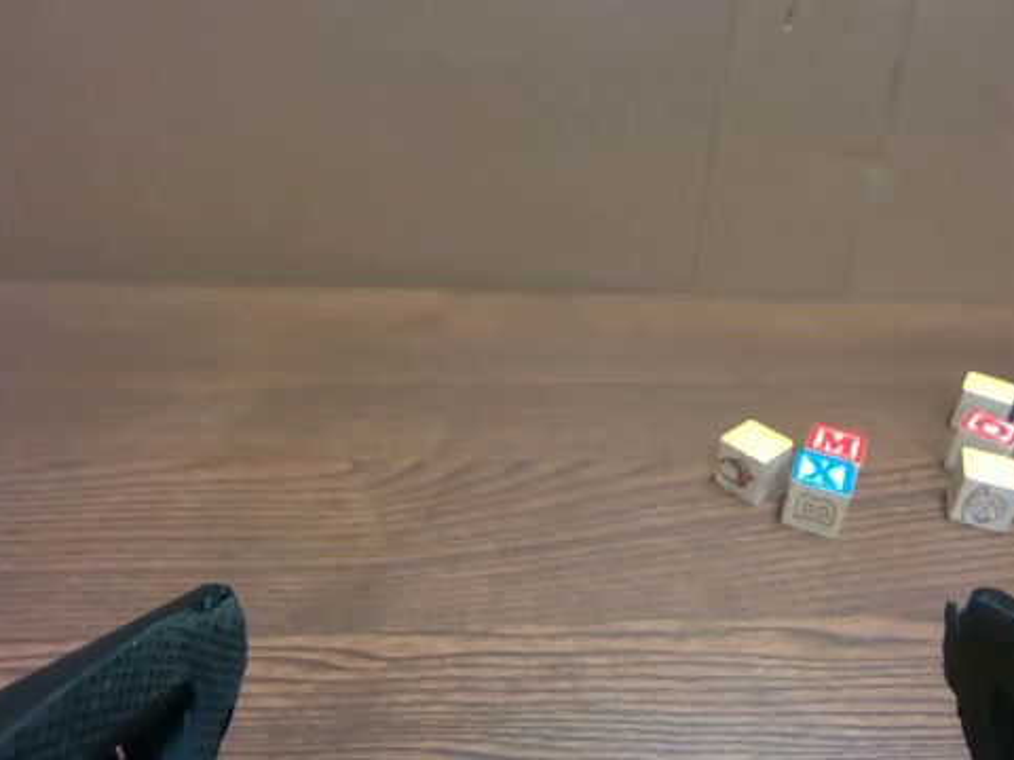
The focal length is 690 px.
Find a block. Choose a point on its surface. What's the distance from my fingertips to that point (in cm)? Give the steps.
Where the fingertips would meet: pixel (585, 624), depth: about 9.5 cm
Block: pixel (985, 488), depth: about 36.1 cm
Forward = object depth - fingertip depth = 36.1 - 9.5 = 26.6 cm
Right of the fingertips: about 20.9 cm
Down from the fingertips: about 2.3 cm
Straight-line distance = sqrt(forward^2 + right^2 + down^2) = sqrt(26.6^2 + 20.9^2 + 2.3^2) = 33.9 cm
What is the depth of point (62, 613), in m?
0.289
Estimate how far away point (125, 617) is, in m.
0.288
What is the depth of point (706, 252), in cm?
62.1
